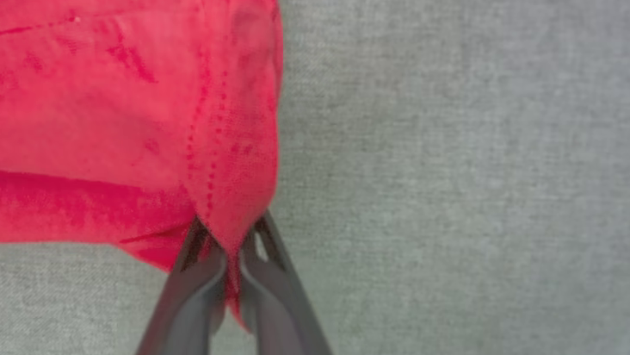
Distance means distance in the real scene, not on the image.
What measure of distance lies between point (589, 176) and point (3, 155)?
0.173 metres

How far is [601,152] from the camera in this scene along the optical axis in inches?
5.77

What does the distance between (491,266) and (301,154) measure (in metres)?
0.071

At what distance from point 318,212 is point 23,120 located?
87 millimetres

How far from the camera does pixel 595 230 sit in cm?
15.0

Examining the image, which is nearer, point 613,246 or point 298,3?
point 298,3

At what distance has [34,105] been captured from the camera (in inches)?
3.88

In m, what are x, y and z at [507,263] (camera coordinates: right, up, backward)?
(0.059, -0.027, -0.146)

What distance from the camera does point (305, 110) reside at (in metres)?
0.125

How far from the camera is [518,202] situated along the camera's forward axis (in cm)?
14.4

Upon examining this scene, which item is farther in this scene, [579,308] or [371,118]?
[579,308]

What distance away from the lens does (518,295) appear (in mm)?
149

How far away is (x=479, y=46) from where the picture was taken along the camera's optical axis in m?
0.134

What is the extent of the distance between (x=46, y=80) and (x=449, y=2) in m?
0.115

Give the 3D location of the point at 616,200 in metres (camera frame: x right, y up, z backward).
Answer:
(0.092, -0.007, -0.150)

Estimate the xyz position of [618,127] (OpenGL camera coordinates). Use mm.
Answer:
(91, 15, -147)

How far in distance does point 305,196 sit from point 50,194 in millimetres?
75

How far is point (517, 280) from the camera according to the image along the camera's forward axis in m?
0.148

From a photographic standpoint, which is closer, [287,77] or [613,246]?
[287,77]

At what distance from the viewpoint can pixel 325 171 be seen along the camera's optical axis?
0.423 feet
